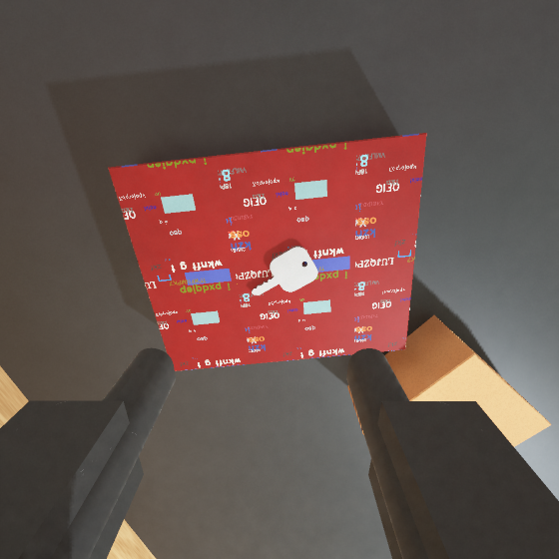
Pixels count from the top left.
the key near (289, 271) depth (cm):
19.1
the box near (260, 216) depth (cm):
18.0
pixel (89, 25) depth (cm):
17.0
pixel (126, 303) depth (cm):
24.5
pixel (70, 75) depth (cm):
18.0
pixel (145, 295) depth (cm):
24.3
